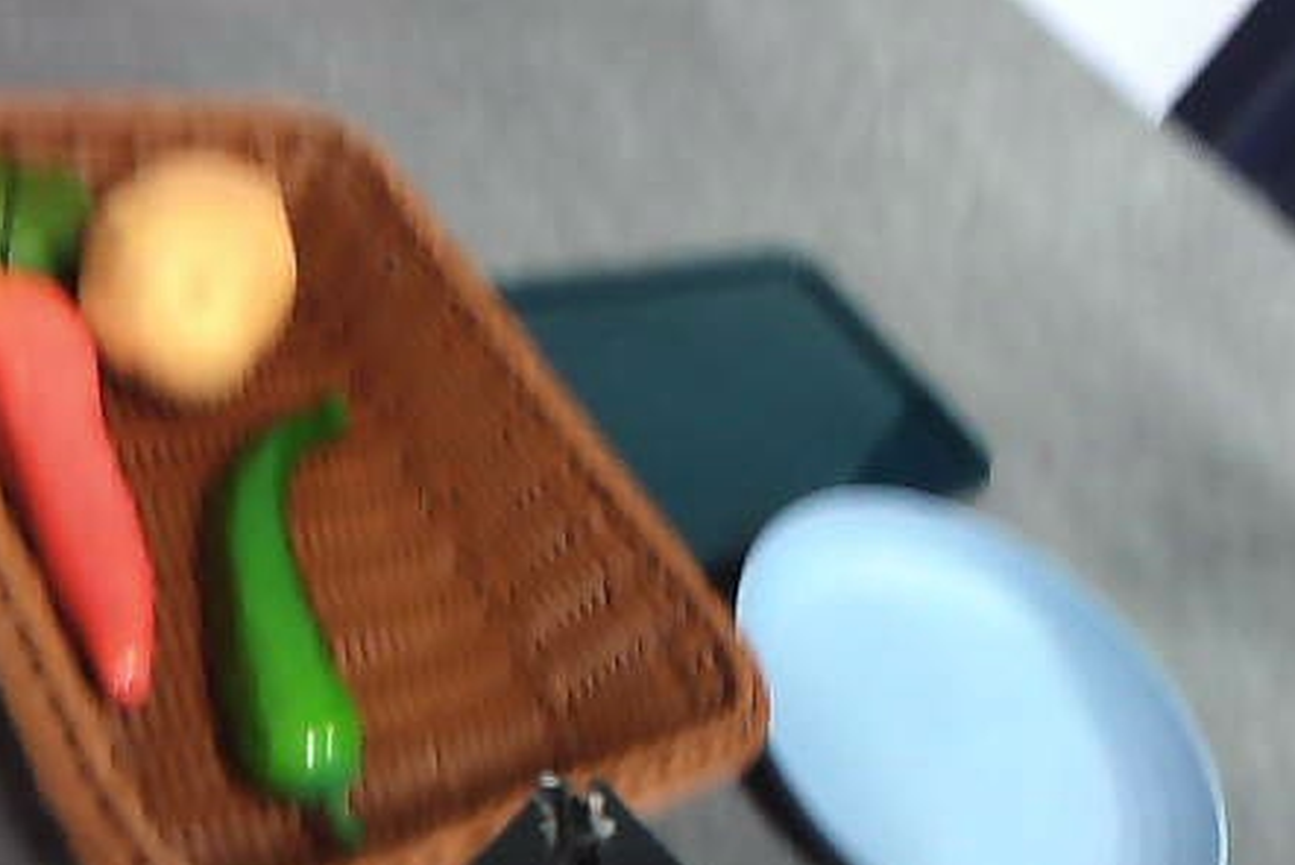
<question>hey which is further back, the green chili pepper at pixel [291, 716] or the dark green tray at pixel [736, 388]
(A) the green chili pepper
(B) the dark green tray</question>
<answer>B</answer>
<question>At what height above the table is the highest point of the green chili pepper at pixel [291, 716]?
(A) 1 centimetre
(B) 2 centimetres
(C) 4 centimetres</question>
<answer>C</answer>
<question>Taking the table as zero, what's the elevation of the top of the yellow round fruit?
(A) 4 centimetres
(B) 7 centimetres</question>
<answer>B</answer>
